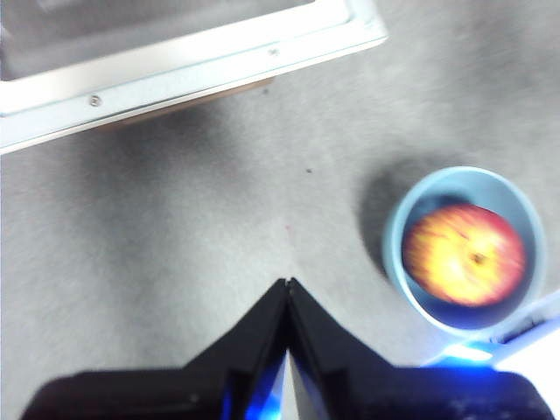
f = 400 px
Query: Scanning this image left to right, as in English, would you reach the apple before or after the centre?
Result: After
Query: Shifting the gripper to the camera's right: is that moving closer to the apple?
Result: Yes
